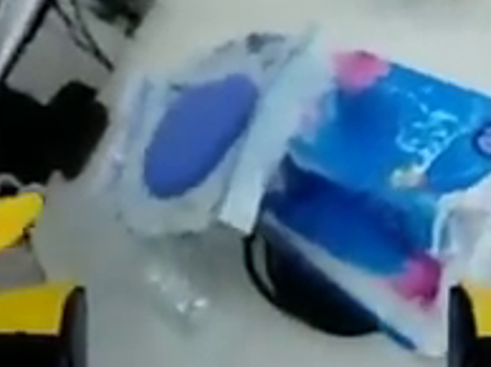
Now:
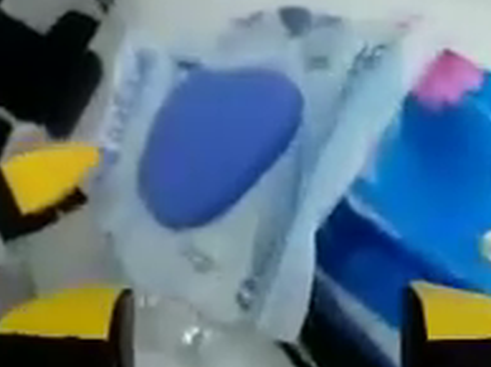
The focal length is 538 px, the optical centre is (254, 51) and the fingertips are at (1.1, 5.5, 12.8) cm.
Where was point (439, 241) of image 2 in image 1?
[357, 175]
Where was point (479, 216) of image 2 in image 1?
[389, 159]
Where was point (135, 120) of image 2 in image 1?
[138, 135]
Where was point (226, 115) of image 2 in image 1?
[204, 113]
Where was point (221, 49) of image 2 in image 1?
[202, 70]
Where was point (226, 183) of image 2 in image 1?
[204, 159]
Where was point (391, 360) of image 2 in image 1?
[341, 289]
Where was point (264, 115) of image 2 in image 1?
[231, 107]
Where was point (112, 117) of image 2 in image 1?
[121, 137]
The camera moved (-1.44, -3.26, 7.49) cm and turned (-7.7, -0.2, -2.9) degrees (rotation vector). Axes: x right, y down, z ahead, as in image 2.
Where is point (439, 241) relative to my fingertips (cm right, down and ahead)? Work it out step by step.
Same point in image 1: (357, 175)
Lens distortion: too large to triangulate
Estimated depth ~ 14.9 cm
Right of the camera ~ 5.6 cm
Down from the camera ~ 5.8 cm
Offset = (right, down, depth) - fingertips = (5.6, 5.8, 14.9) - (1.1, 5.5, 12.8) = (4.5, 0.3, 2.1) cm
Between the fingers? no
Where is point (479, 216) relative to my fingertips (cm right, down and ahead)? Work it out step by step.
Same point in image 1: (389, 159)
Lens distortion: too large to triangulate
Estimated depth ~ 15.3 cm
Right of the camera ~ 7.1 cm
Down from the camera ~ 5.2 cm
Offset = (right, down, depth) - fingertips = (7.1, 5.2, 15.3) - (1.1, 5.5, 12.8) = (6.0, -0.3, 2.5) cm
Between the fingers? no
